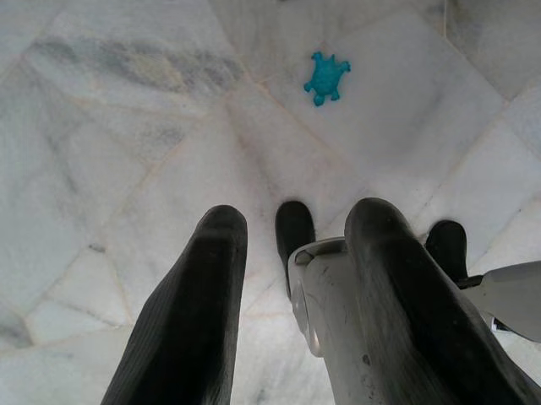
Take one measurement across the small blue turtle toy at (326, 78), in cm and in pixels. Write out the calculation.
Actual size ≈ 9.2 cm
Endpoints: (320, 105), (333, 55)
Size in pixels = √((333 − 320)² + (105 − 55)²) = 52 px
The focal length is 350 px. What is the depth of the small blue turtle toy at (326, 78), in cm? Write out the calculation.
Depth = focal length × actual size / size in pixels = 350 × 9.2 / 52 = 61.9 cm
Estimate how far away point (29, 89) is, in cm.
63.6
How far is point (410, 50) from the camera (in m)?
0.63
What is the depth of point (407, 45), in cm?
63.0
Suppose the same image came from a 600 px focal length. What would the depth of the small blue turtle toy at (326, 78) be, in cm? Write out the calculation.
Depth = focal length × actual size / size in pixels = 600 × 9.2 / 52 = 106.2 cm
